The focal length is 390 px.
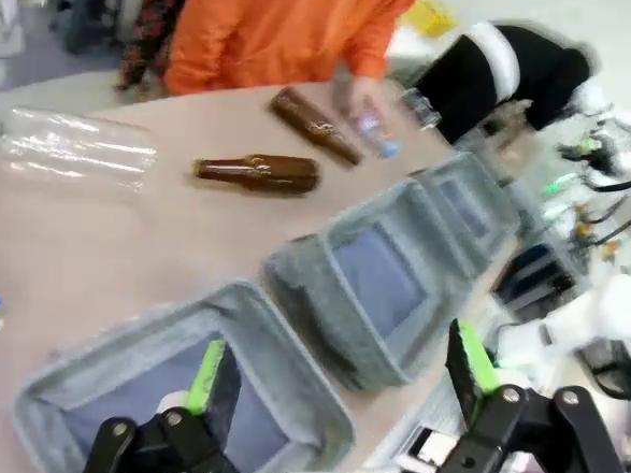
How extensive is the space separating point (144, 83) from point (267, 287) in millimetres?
1431

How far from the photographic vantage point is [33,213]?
373 millimetres

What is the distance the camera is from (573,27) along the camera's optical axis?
2108 mm

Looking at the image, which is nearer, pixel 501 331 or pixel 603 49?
pixel 501 331

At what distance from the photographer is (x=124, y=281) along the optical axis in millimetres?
404

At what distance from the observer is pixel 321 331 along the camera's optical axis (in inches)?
18.45

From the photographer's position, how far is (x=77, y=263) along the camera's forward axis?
0.381 metres

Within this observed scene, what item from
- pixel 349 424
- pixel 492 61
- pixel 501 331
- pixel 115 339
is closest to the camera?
pixel 115 339

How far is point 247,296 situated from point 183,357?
0.324ft

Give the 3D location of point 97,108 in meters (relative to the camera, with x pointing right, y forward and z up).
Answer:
(-1.008, 1.537, 0.591)

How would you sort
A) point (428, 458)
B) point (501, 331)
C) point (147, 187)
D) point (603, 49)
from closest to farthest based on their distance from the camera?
point (147, 187) → point (428, 458) → point (501, 331) → point (603, 49)

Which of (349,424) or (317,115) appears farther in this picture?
(317,115)

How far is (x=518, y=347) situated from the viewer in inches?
33.28

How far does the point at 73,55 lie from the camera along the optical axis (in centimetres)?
160.3

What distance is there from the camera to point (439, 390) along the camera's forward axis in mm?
747

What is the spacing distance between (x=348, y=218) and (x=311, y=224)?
116mm

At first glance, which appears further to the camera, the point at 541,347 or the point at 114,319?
the point at 541,347

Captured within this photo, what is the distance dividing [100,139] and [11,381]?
0.295 meters

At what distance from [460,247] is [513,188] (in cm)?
117.4

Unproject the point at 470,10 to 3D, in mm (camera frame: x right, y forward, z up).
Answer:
(1233, 2589, 1819)

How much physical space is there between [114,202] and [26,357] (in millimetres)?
218

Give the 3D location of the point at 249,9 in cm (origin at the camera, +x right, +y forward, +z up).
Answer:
(-12.8, 65.8, 43.8)

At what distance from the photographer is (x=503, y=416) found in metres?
0.081
